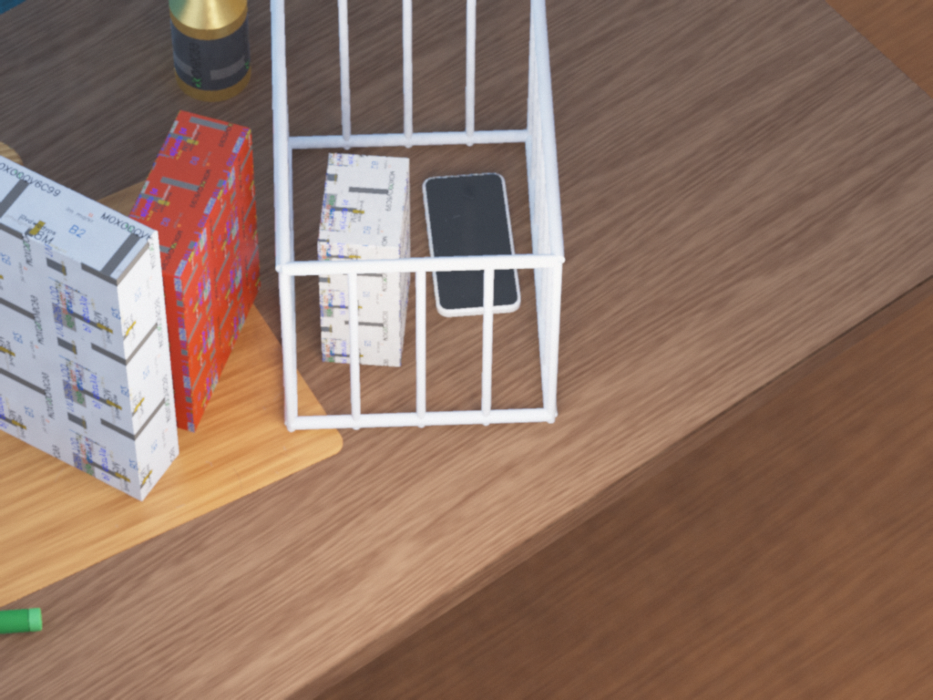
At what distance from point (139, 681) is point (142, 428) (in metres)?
0.198

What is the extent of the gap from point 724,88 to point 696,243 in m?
0.174

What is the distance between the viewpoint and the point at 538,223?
123.55 inches

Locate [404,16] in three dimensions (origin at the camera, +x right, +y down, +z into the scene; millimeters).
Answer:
(-51, -274, 3067)

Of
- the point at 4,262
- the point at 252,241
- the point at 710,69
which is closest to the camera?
the point at 4,262

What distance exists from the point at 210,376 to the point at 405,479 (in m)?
0.181

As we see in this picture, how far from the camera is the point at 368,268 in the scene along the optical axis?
112.35 inches

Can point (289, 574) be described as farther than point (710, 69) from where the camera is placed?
No

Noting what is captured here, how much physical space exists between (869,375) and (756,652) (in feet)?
1.194

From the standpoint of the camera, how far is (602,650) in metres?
3.685

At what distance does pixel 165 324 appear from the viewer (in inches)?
112.97

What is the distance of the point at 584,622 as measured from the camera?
3.704 meters

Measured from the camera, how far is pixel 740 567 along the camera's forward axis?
3744mm

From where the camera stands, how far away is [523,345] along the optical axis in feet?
10.105

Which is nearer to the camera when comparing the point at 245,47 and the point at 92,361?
the point at 92,361

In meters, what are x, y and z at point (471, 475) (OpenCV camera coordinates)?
(0.004, 0.101, 3.003)

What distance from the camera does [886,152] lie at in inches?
126.15

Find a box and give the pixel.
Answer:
(202,250)
